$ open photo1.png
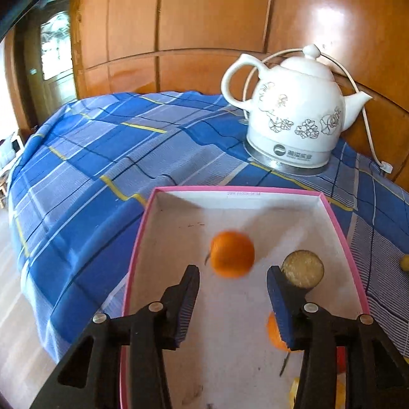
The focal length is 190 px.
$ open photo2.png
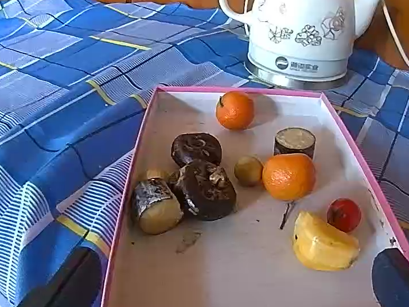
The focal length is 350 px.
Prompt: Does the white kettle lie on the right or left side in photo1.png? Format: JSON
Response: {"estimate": "right"}

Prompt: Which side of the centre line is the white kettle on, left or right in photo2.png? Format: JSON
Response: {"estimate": "right"}

